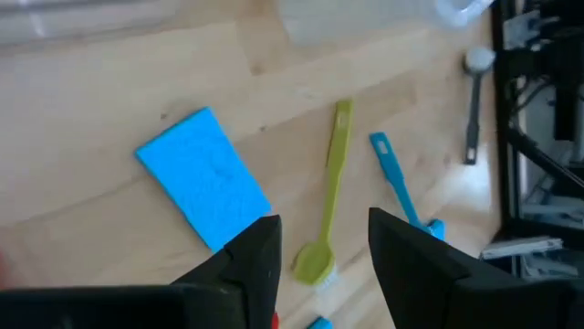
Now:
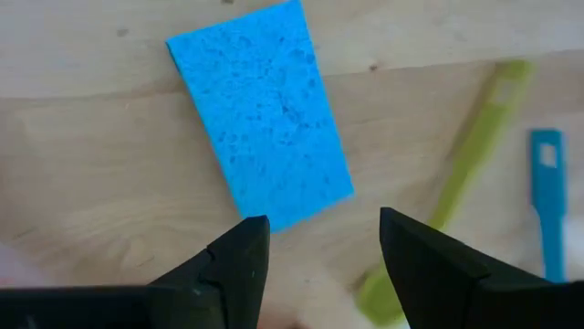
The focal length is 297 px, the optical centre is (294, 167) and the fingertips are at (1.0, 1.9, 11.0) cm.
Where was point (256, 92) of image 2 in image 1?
[196, 164]
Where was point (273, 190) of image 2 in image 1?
[218, 220]
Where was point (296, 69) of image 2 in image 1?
[216, 146]
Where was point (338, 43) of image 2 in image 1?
[237, 120]
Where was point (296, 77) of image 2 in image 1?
[217, 150]
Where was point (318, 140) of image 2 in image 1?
[240, 181]
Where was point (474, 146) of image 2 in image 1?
[337, 156]
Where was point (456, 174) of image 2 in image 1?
[333, 174]
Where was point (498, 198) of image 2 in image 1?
[364, 181]
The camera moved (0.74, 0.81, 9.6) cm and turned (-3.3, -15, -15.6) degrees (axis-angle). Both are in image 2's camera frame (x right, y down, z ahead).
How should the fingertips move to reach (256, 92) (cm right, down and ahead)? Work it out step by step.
Match in image 1: (196, 164)
Lens distortion: small
Corrected for the turn = (196, 164) rotated by (3.3, 15, 15.6) degrees = (282, 133)
Shift in y = 133 - 92 = 41 px
Pixels from centre = 133 - 167 = -34 px
Depth = (focal length * move down - pixels from centre * move ahead) / shift = (297 * 0.81 - (-34) * 9.6) / 41 = (240.57 - (-326.4)) / 41 = 566.97 / 41 = 13.8 cm
Right of the camera = (x - centre x) * depth / focal length = (256 - 294) * 13.8 / 297 = -1.8 cm
Down from the camera = (y - centre y) * depth / focal length = (92 - 167) * 13.8 / 297 = -3.5 cm
From the fingertips = (right, down, depth) - fingertips = (-1.8, -3.5, 13.8) - (1.0, 1.9, 11.0) = (-2.8, -5.4, 2.8) cm
If I closed now, would that point be between the fingertips? no
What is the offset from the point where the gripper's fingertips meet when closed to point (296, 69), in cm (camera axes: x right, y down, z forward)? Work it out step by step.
Match in image 1: (216, 146)
Lens distortion: small
Corrected for the turn = (216, 146) rotated by (3.3, 15, 15.6) degrees = (305, 120)
Shift in y = 120 - 69 = 51 px
Pixels from centre = 120 - 167 = -47 px
Depth = (focal length * move down - pixels from centre * move ahead) / shift = (297 * 0.81 - (-47) * 9.6) / 51 = (240.57 - (-451.2)) / 51 = 691.77 / 51 = 13.6 cm
Right of the camera = (x - centre x) * depth / focal length = (296 - 294) * 13.6 / 297 = 0.1 cm
Down from the camera = (y - centre y) * depth / focal length = (69 - 167) * 13.6 / 297 = -4.5 cm
From the fingertips = (right, down, depth) - fingertips = (0.1, -4.5, 13.6) - (1.0, 1.9, 11.0) = (-0.9, -6.4, 2.6) cm
If I closed now, would that point be between the fingertips? no
